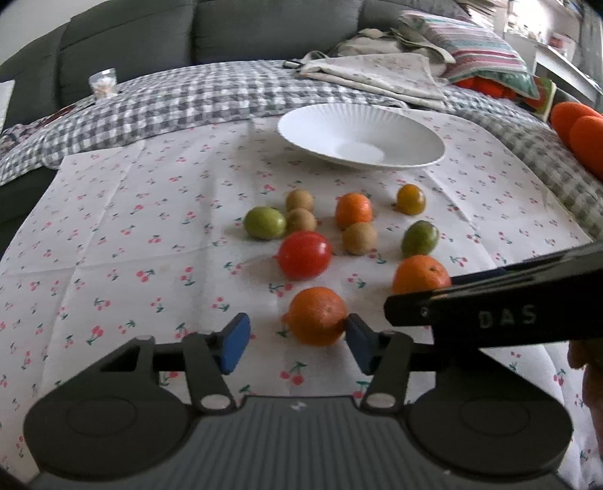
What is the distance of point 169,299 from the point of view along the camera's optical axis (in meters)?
0.193

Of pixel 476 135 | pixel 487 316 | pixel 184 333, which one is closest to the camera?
pixel 487 316

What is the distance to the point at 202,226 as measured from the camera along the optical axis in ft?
0.812

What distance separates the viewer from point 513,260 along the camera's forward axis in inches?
8.36

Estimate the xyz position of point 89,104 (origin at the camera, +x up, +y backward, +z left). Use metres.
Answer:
(0.423, -0.550, 0.595)

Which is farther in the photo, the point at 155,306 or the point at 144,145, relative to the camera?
the point at 144,145

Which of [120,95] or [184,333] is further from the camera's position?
[120,95]

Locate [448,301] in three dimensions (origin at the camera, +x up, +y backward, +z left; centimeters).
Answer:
(-1.7, -8.7, -5.3)

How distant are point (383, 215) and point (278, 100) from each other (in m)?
0.304

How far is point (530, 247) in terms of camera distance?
220mm

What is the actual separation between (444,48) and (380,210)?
0.628 meters

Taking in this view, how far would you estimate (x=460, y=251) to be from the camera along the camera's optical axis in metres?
0.220

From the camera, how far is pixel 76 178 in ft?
1.103

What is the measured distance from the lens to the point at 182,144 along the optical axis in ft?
1.235

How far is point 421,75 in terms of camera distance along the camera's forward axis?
19.97 inches

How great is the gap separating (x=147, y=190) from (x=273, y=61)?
68.7cm

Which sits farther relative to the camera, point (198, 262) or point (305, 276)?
point (198, 262)

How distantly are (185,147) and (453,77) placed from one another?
2.173ft

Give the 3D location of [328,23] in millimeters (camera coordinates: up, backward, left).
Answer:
(758, -693, -101)

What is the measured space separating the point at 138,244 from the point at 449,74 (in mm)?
764

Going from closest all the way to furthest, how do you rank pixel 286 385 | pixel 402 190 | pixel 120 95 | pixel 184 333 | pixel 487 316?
pixel 487 316
pixel 286 385
pixel 184 333
pixel 402 190
pixel 120 95

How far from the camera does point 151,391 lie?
5.8 centimetres

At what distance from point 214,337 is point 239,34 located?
3.169ft
